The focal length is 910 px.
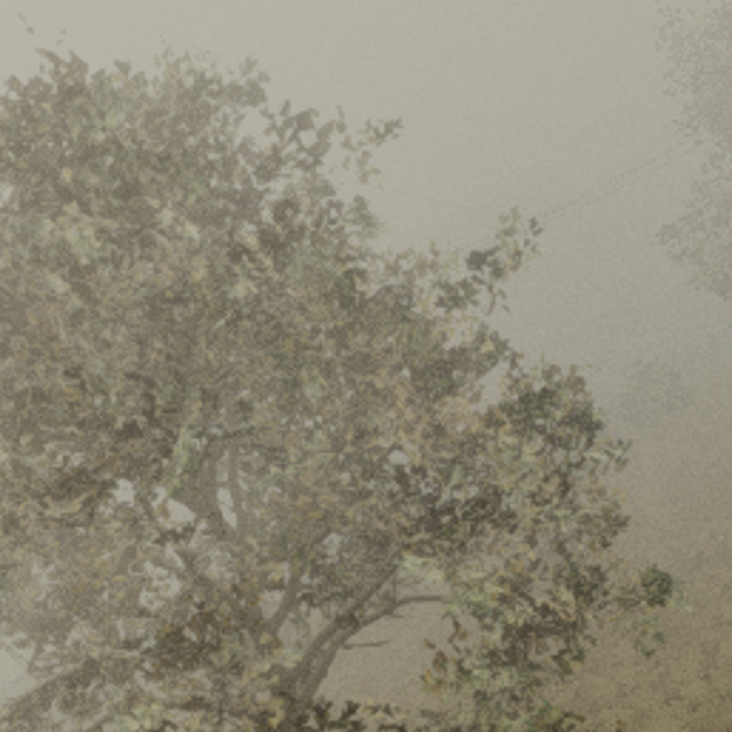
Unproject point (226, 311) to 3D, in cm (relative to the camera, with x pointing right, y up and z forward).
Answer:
(-141, 48, 922)

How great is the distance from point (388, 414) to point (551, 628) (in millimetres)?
4367

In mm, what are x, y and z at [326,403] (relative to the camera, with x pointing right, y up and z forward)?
(-527, -542, 11598)

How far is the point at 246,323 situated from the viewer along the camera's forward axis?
9.27 m

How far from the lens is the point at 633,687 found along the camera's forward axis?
1908cm

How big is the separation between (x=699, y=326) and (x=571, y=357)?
34.4 ft

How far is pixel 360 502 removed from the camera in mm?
11796

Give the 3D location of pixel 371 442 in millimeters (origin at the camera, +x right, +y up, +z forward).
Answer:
(54, -1055, 11647)

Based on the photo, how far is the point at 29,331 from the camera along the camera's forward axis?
906 cm

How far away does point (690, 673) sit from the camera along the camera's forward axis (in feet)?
59.6

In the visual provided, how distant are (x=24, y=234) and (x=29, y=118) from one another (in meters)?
1.27

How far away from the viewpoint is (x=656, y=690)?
726 inches

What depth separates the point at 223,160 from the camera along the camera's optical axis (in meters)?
10.6

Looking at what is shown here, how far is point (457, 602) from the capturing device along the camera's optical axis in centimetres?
1146

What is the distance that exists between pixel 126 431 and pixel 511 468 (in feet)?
16.6
